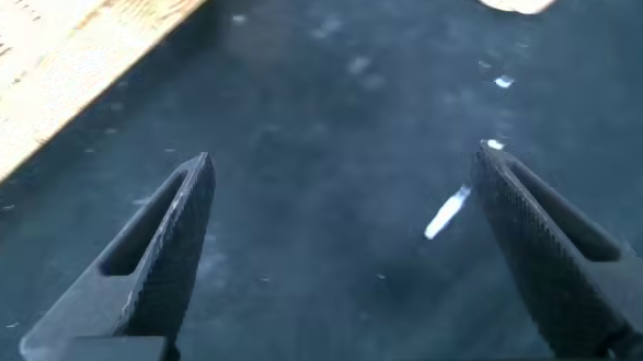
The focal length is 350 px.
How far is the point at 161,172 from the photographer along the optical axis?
0.236 m

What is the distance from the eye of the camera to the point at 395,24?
247 mm

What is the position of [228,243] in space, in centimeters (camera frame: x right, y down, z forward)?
(-6.2, 4.2, 23.6)

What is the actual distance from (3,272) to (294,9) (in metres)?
0.262

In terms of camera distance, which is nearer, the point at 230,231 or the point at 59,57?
the point at 59,57

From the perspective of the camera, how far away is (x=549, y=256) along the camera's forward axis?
0.084 meters

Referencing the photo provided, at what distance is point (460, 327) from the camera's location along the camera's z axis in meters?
0.242

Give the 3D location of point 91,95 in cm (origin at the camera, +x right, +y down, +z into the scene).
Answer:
(-15.3, -5.6, 22.9)

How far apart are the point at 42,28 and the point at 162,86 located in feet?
0.250

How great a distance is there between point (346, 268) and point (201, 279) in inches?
3.82

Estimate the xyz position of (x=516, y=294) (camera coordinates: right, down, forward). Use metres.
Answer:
(0.134, 0.079, 0.246)

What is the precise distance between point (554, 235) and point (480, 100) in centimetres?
19.1

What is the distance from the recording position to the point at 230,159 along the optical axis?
238 millimetres

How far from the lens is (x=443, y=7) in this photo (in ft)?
0.820

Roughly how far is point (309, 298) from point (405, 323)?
0.067 m

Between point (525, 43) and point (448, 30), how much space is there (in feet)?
0.189

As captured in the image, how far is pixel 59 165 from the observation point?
0.232m

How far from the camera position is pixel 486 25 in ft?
0.828

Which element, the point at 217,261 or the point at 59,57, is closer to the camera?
the point at 59,57

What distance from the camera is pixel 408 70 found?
0.808 feet
